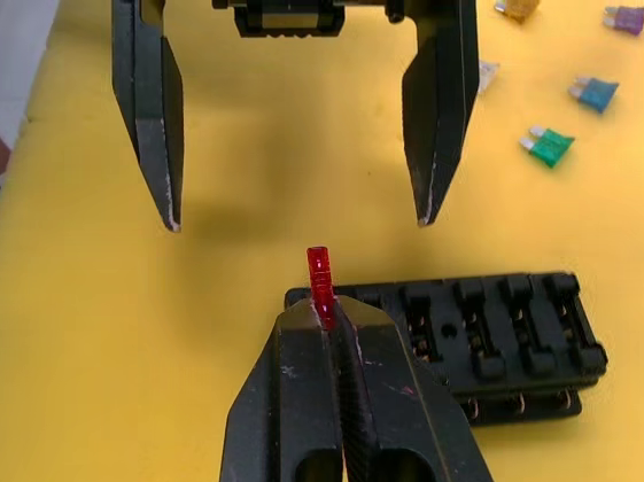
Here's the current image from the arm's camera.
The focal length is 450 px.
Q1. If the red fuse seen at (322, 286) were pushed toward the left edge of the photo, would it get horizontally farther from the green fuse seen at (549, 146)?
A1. Yes.

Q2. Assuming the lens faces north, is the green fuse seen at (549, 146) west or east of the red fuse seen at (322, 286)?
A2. East.

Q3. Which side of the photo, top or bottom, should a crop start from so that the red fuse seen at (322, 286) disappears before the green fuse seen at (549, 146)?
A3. Bottom.

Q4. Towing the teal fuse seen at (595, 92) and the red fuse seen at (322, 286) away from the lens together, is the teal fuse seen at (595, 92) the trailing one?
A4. No.

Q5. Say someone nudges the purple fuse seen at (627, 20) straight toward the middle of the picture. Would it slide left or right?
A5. Left.

